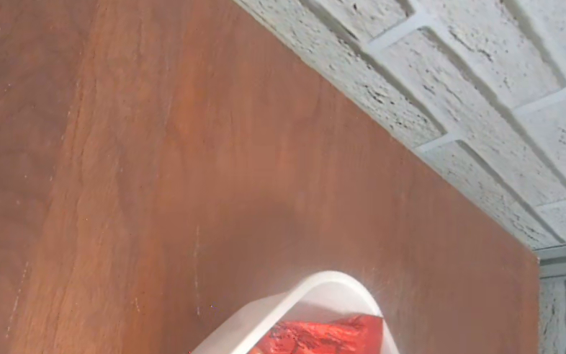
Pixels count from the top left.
Checking the spot at (370, 332) against the spot at (28, 108), the farther from the camera turns out to be the spot at (370, 332).
The 3D distance between the spot at (28, 108) and the spot at (239, 246) comes to 15.3 centimeters.
Measured from the camera, the spot at (429, 164) is 56.3 centimeters away.
